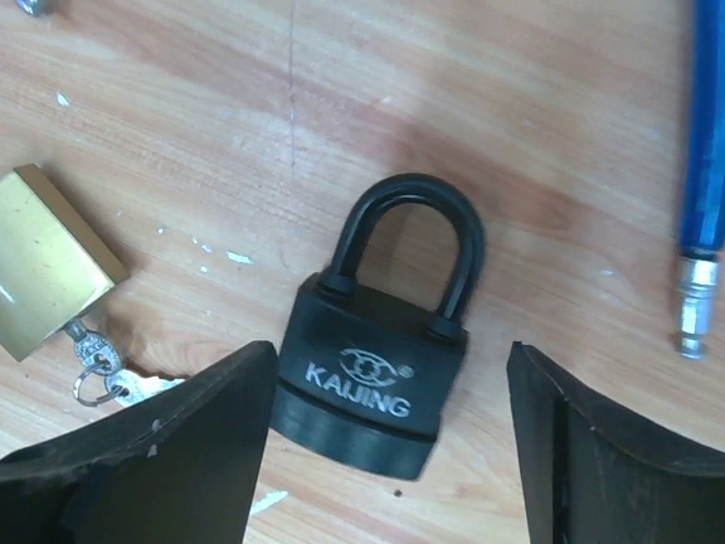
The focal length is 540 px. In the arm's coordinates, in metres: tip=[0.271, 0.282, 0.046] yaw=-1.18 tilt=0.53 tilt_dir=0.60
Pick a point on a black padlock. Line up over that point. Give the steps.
Black padlock: pixel (374, 350)
Going straight down, the gripper lands at: (387, 351)
Gap right in the image ≈ -0.003 m
Gap up in the image ≈ 0.000 m
Image right, in the arm's axes = (cos(yaw), sin(yaw)) = (cos(-1.18), sin(-1.18)) = (0.381, -0.925)
Image up, in the arm's axes = (-sin(yaw), cos(yaw)) = (0.925, 0.381)
Move = gap right * image right + gap up * image up = -0.003 * (0.381, -0.925) + 0.000 * (0.925, 0.381) = (-0.001, 0.003) m
Goal = tip + move = (0.271, 0.282) + (-0.001, 0.003) = (0.270, 0.285) m
Length of the move = sqrt((-0.001)^2 + 0.003^2) = 0.003 m
Already lined up (within 0.02 m)? 0.003 < 0.02, so yes
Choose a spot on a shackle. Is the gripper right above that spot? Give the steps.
Shackle: pixel (418, 189)
Going straight down, the gripper lands at: (387, 351)
Gap right in the image ≈ 0.008 m
Gap up in the image ≈ 0.043 m
Image right, in the arm's axes = (cos(yaw), sin(yaw)) = (cos(-1.18), sin(-1.18)) = (0.381, -0.925)
Image up, in the arm's axes = (-sin(yaw), cos(yaw)) = (0.925, 0.381)
Move = gap right * image right + gap up * image up = 0.008 * (0.381, -0.925) + 0.043 * (0.925, 0.381) = (0.043, 0.009) m
Goal = tip + move = (0.271, 0.282) + (0.043, 0.009) = (0.314, 0.291) m
Length of the move = sqrt(0.043^2 + 0.009^2) = 0.044 m
Lined up (within 0.02 m)? 0.044 >= 0.02, so no
